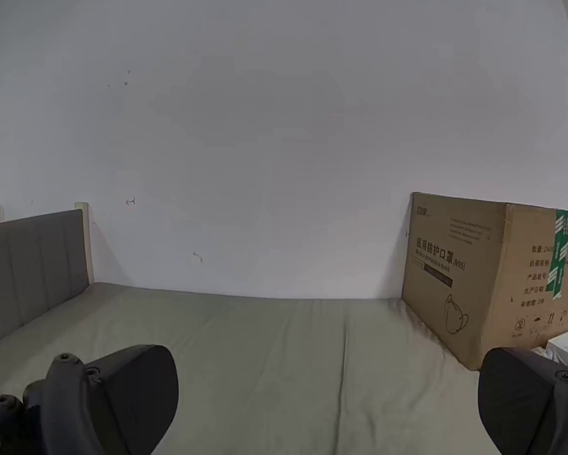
Input: What's the distance to the spot at pixel <207, 149> from the camera position? A rough figure will do. Don't use digits.
Output: Forty-four inches.
Input: How far back from the lens is the spot at pixel <164, 268>? A rough figure will do. Don't use digits.
Output: Forty-seven inches.
Input: So how far away from us is the spot at pixel <400, 60> in this picture? A rough figure will do. Don't use digits.
Output: Forty inches.
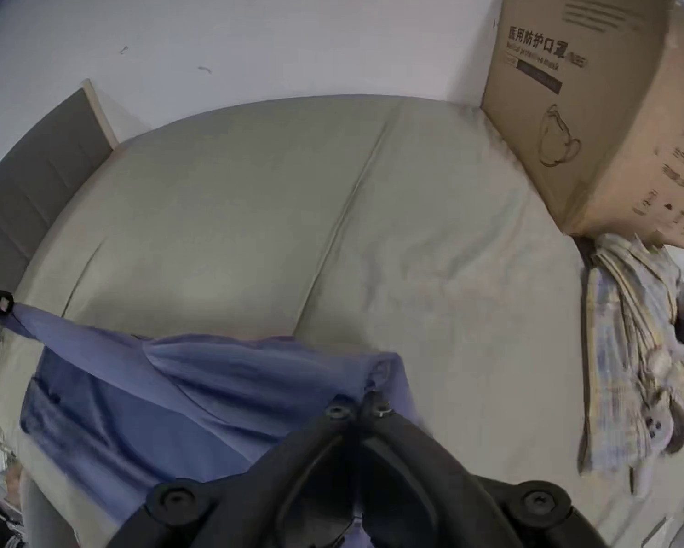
Input: What's the distance to the spot at pixel <181, 223> from the camera position? A rough figure will do. Don't use digits.
Output: Sixteen inches.
Input: How far back from the lens is the spot at pixel <451, 236>? A rough figure will do. Don't use digits.
Output: Fourteen inches.
Input: So how far away from us is the spot at pixel <183, 95> in this picture? A rough figure will do. Don't use digits.
Output: Twenty-eight inches.
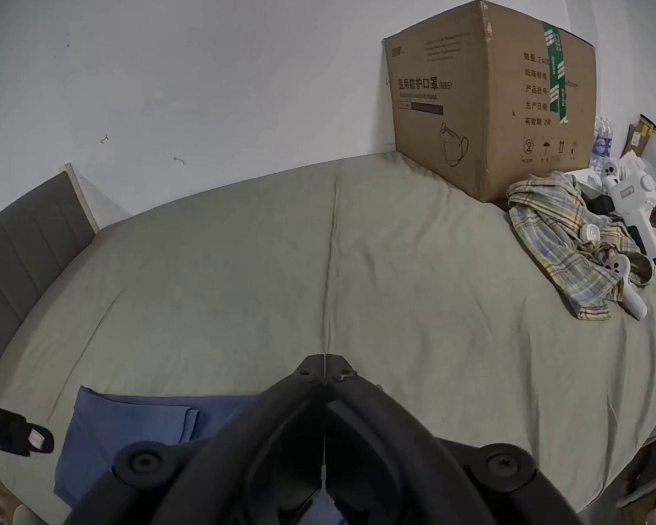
Input: What's the distance to the spot at pixel <408, 166> from the camera position? A rough figure will do. Don't use digits.
Output: Thirty-three inches.
Input: How far back from the lens is the spot at pixel <98, 218>? A rough figure will do. Don't use digits.
Output: Thirty-eight inches.
Input: So how far away from us is the spot at pixel <529, 363> in this picture? A rough figure will do. Don't use digits.
Output: Ten inches.
